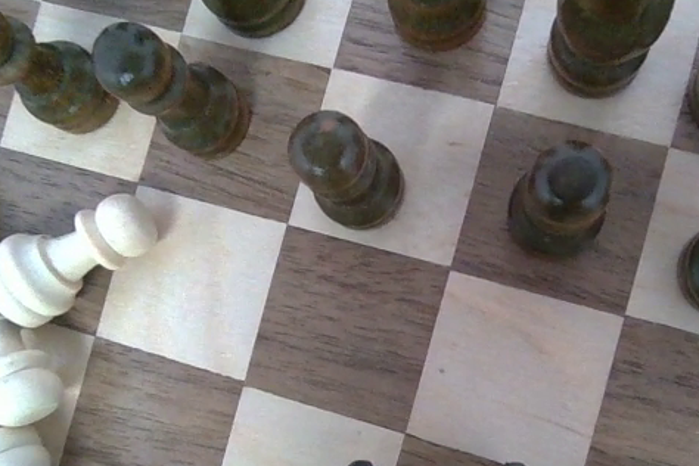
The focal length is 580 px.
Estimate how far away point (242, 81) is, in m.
0.107
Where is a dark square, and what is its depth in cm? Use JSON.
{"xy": [597, 277], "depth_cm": 9.8}
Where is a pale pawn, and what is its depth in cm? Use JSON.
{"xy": [30, 275], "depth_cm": 9.5}
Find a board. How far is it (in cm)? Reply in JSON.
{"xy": [279, 345], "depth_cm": 10.3}
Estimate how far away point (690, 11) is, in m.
0.098
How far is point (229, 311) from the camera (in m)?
0.105
